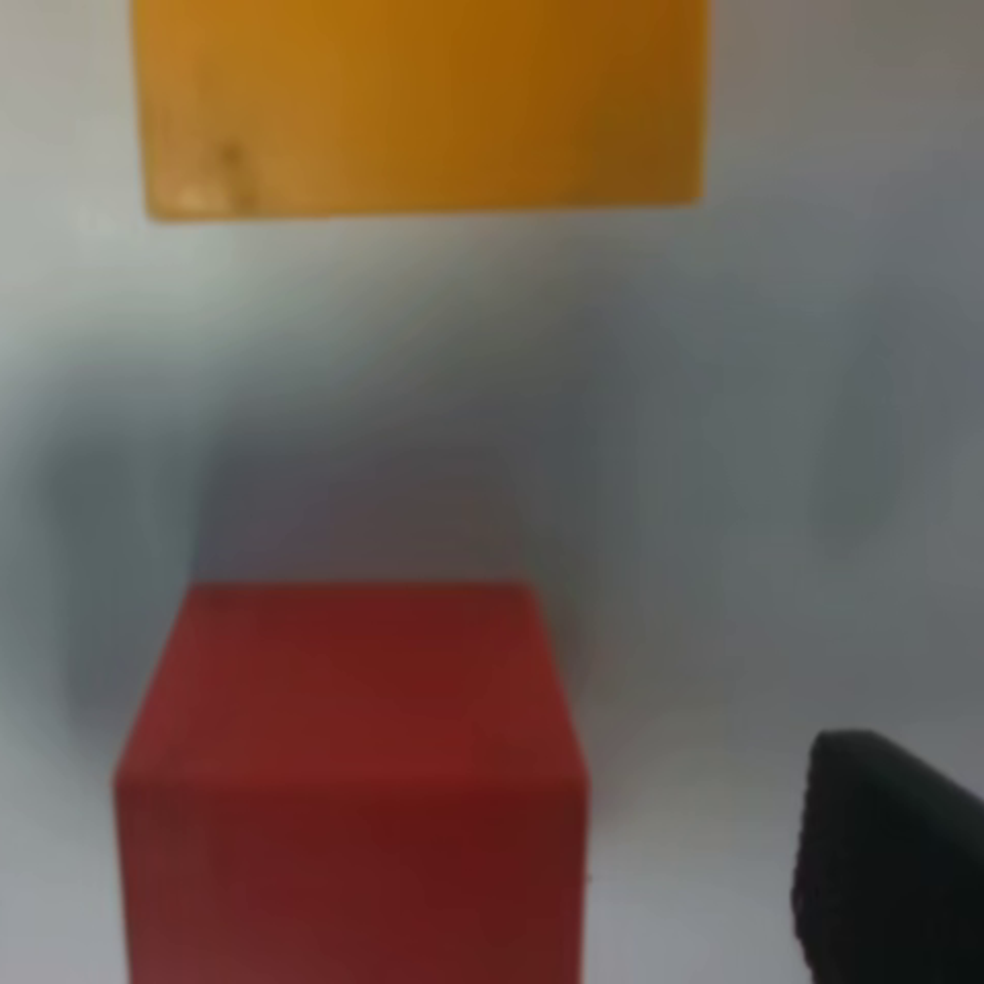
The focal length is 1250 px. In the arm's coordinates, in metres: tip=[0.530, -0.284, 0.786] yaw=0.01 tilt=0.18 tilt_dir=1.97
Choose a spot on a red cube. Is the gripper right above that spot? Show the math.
Red cube: pixel (351, 780)
Spot straight below the gripper: (360, 804)
Offset right in the picture ~ -0.001 m
Offset up in the picture ~ 0.012 m
Picture right, in the arm's axes = (cos(yaw), sin(yaw)) = (cos(0.01), sin(0.01)) = (1.000, 0.010)
Picture up, in the arm's axes = (-sin(yaw), cos(yaw)) = (-0.010, 1.000)
Move = offset right * picture right + offset up * picture up = -0.001 * (1.000, 0.010) + 0.012 * (-0.010, 1.000) = (-0.001, 0.012) m
Goal = tip + move = (0.530, -0.284) + (-0.001, 0.012) = (0.529, -0.272) m
Length of the move = sqrt((-0.001)**2 + 0.012**2) = 0.012 m
Lined up (within 0.02 m)? 0.012 < 0.02, so yes
